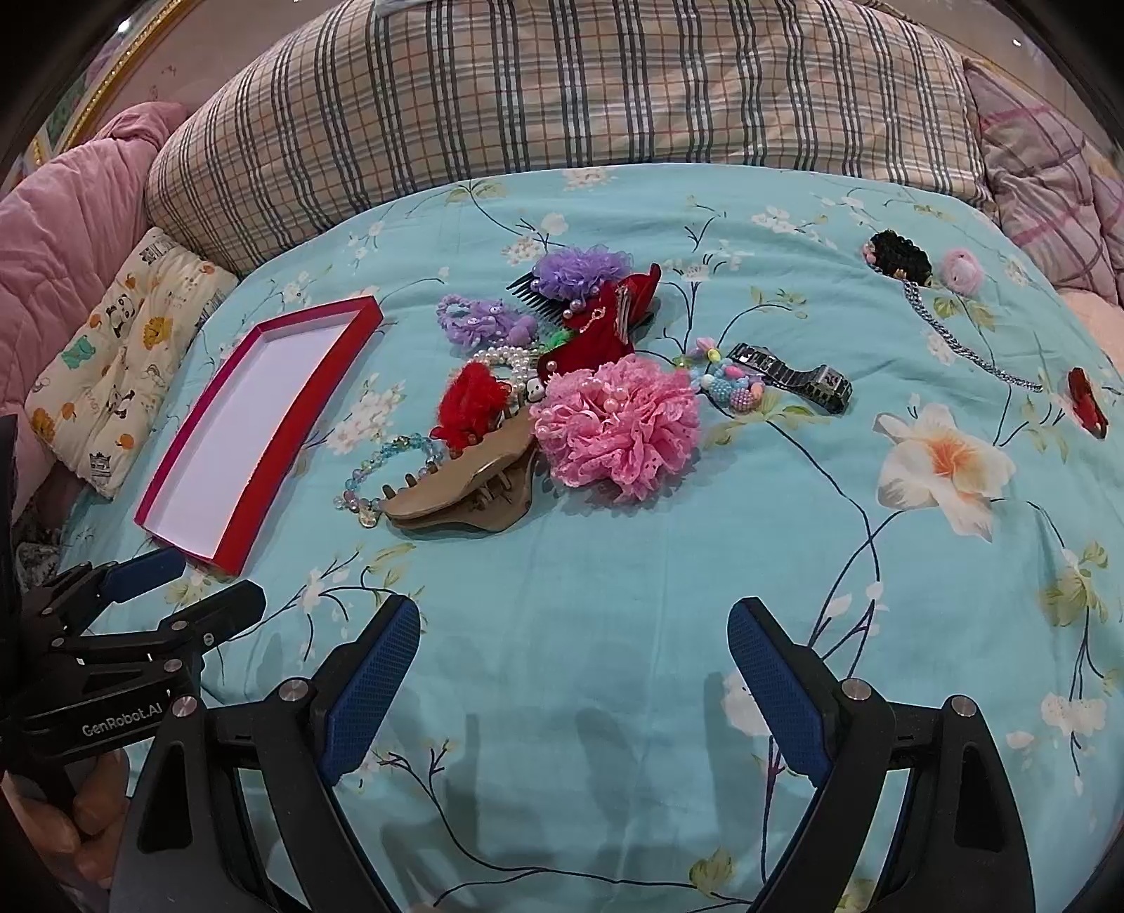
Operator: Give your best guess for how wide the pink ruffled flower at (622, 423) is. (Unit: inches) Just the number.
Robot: 3.3
